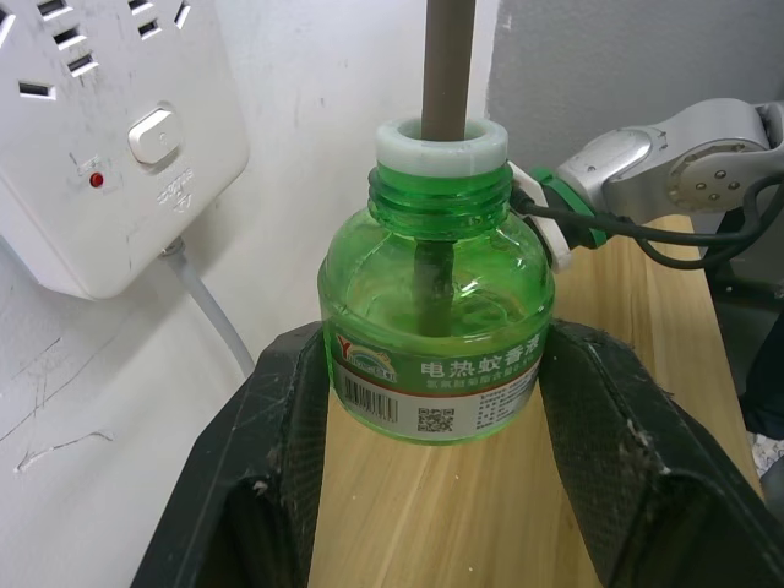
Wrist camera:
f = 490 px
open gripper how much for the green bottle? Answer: I'd estimate 4.3 cm.
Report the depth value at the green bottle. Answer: Its depth is about 8.1 cm.
